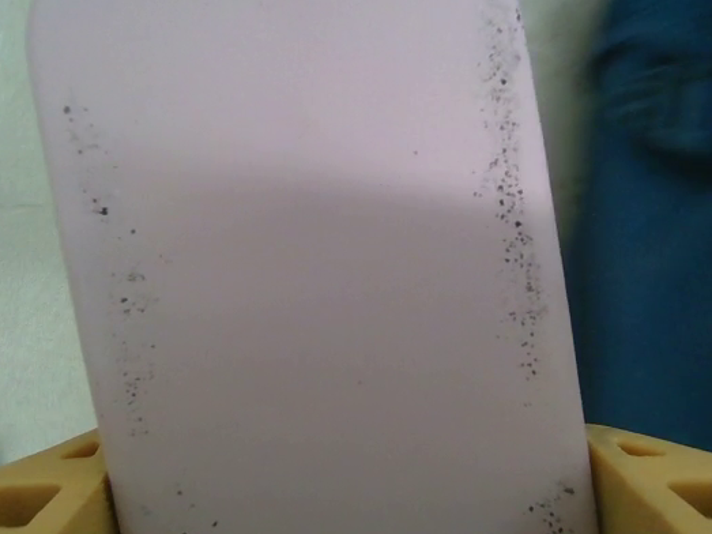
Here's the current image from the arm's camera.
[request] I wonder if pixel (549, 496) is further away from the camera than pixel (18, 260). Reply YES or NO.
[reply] NO.
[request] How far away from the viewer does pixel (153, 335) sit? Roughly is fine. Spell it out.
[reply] Sixty-seven millimetres.
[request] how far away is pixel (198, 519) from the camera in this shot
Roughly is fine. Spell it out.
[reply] Sixty-eight millimetres.
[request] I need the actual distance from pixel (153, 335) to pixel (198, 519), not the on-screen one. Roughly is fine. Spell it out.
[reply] Twenty-four millimetres.
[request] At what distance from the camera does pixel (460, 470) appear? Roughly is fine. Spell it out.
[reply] Seventy-one millimetres.
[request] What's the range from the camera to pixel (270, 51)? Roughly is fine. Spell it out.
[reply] Sixty-eight millimetres.
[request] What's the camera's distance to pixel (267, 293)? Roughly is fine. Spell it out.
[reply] Sixty-nine millimetres.
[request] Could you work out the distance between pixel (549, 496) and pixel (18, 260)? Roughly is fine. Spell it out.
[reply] One hundred seventy-four millimetres.
